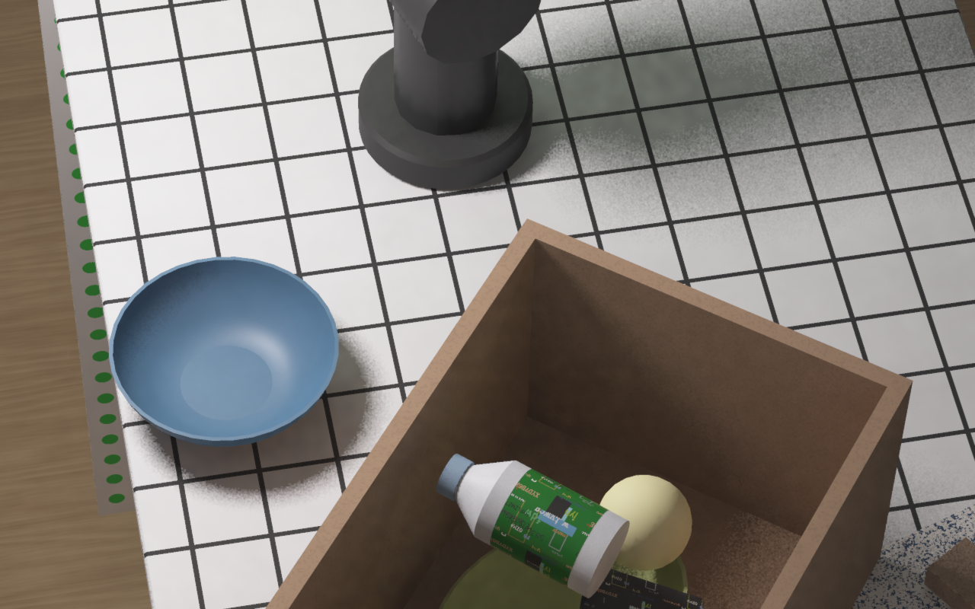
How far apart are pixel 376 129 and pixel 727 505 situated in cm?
43.0

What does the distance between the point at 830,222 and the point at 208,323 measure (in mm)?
499

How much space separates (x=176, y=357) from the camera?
2.821 meters

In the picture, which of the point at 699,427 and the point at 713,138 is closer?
the point at 699,427

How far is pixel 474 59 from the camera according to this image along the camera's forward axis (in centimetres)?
282.9

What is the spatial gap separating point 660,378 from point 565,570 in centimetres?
23.0

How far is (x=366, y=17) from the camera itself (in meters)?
3.042

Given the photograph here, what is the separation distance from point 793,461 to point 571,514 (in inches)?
9.45

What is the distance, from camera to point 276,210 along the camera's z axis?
291.7 centimetres

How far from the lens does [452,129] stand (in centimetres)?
291.6

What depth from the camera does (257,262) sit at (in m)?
2.823

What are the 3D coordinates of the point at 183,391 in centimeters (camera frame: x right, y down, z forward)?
(-23.1, 6.6, 280.3)

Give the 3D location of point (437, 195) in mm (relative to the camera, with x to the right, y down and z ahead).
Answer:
(-40, -87, 2929)

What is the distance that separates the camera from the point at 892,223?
2920mm

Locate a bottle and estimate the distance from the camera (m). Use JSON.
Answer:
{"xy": [536, 521], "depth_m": 2.493}

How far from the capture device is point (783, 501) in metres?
2.710

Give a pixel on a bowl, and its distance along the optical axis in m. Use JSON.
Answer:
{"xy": [224, 350], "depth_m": 2.828}

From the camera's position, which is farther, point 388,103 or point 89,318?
point 89,318

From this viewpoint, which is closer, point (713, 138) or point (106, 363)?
point (713, 138)
